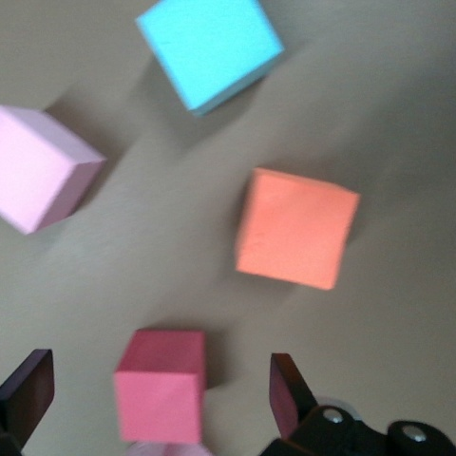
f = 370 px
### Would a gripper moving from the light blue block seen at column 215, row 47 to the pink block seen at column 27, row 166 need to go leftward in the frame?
yes

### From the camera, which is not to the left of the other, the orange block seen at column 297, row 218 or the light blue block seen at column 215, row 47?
the orange block

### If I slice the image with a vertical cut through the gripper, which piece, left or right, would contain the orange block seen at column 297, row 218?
right

